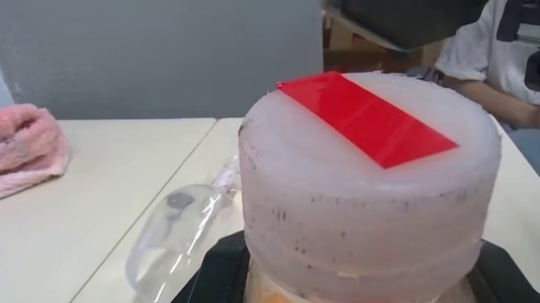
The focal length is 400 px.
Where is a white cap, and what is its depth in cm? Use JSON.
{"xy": [354, 233], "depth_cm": 5.3}
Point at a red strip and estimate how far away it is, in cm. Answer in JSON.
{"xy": [349, 112], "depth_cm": 6.6}
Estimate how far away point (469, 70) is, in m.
0.93
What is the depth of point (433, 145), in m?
0.06
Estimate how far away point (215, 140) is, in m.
0.53
